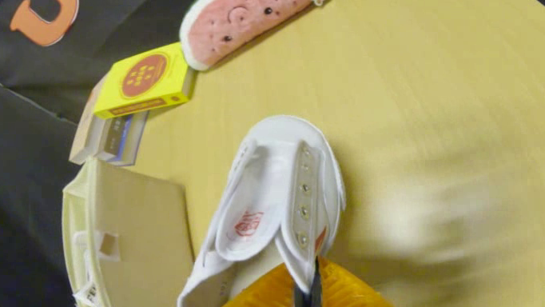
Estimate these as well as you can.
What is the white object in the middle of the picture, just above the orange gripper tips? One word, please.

Shoe

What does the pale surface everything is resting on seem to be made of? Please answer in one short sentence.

It seems to be made of light-coloured wood or a wood-look laminate.

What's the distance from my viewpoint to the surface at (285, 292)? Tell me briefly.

0.106 meters or so.

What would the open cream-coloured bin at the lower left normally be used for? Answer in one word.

Storage

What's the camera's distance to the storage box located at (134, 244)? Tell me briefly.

Maybe 0.285 meters.

